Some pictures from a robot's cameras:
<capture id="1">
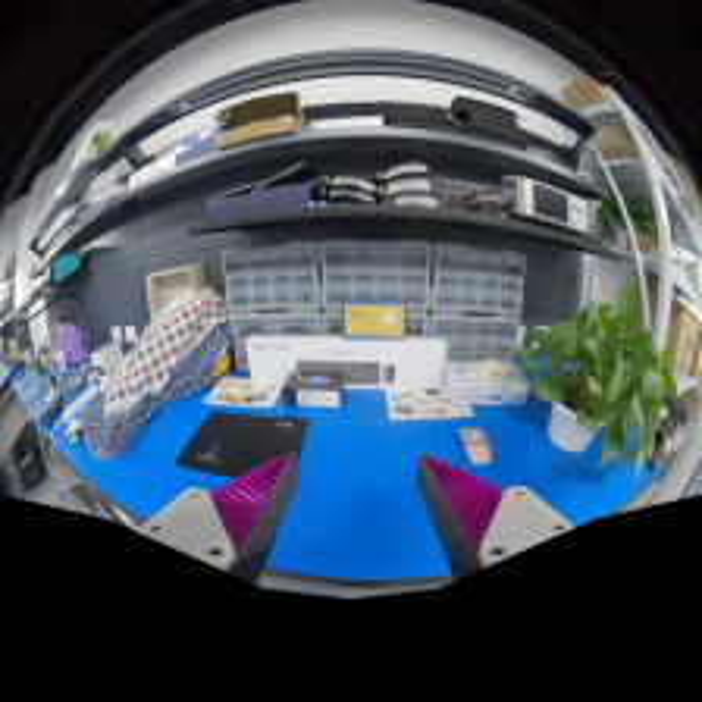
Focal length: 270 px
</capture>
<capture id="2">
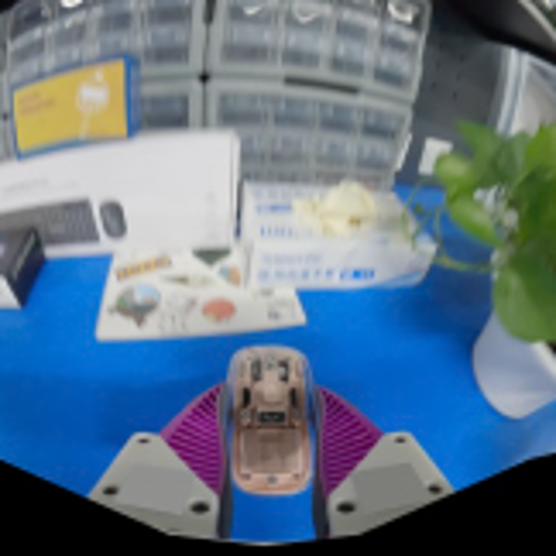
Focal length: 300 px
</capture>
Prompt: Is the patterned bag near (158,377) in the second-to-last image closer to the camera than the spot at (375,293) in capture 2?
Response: No

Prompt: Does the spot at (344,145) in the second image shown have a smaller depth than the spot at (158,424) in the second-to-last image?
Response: Yes

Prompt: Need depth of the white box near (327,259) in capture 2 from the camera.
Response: Approximately 12.1 inches

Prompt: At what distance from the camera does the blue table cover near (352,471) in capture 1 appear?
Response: Approximately 18.3 inches

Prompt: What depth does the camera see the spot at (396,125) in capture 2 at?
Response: Approximately 14.4 inches

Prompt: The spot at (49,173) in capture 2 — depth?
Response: Approximately 9.8 inches

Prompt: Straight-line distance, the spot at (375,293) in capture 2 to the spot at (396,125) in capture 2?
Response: Approximately 9.6 inches

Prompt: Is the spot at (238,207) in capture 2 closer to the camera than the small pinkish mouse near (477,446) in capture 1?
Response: Yes

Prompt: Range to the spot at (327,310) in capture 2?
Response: Approximately 12.4 inches

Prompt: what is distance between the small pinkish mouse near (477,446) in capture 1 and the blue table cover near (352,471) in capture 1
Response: Approximately 9.9 inches

